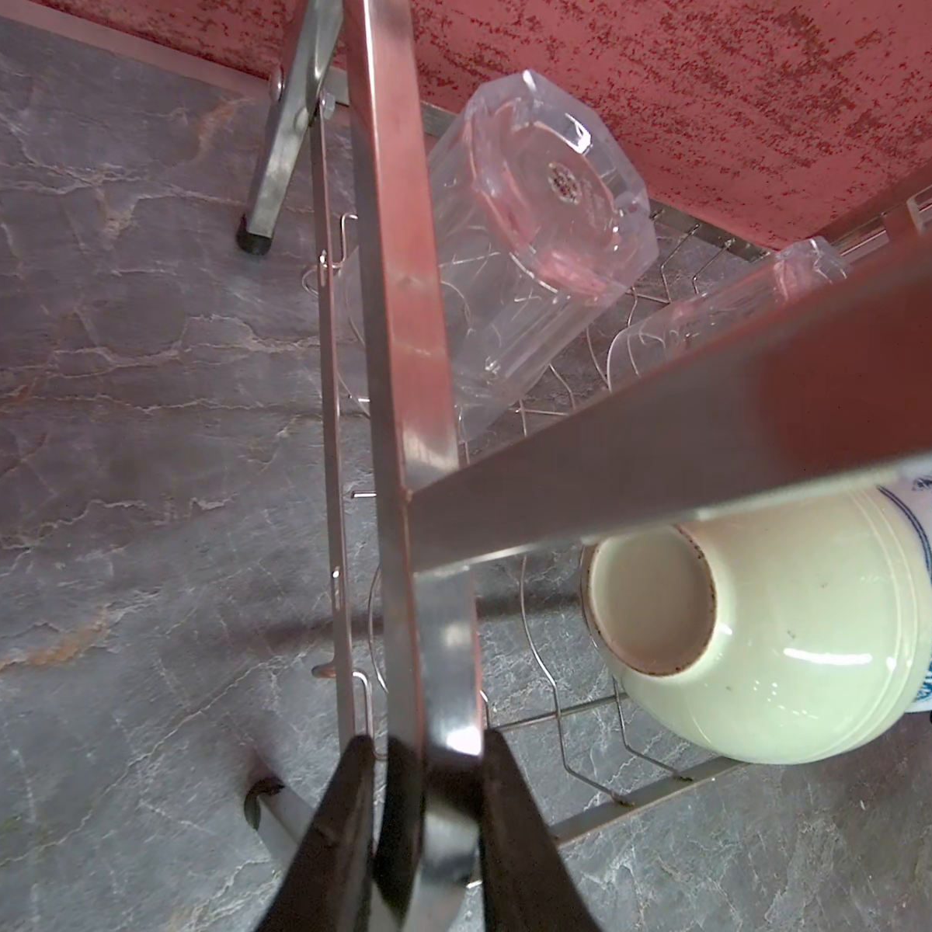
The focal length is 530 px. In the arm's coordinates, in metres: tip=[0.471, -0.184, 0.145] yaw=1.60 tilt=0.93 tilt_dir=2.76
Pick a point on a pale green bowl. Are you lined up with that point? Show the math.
Pale green bowl: pixel (800, 638)
Where the gripper would land if lowered vertically: (421, 766)
Offset right in the picture ≈ 0.125 m
Offset up in the picture ≈ 0.023 m
Picture right, in the arm's axes = (cos(yaw), sin(yaw)) = (cos(1.60), sin(1.60)) = (-0.029, 1.000)
Picture up, in the arm's axes = (-sin(yaw), cos(yaw)) = (-1.000, -0.029)
Move = offset right * picture right + offset up * picture up = 0.125 * (-0.029, 1.000) + 0.023 * (-1.000, -0.029) = (-0.027, 0.124) m
New position = tip + move = (0.471, -0.184) + (-0.027, 0.124) = (0.444, -0.060) m
Length of the move = sqrt((-0.027)^2 + 0.124^2) = 0.127 m
Lined up (within 0.02 m)? 0.127 >= 0.02, so no
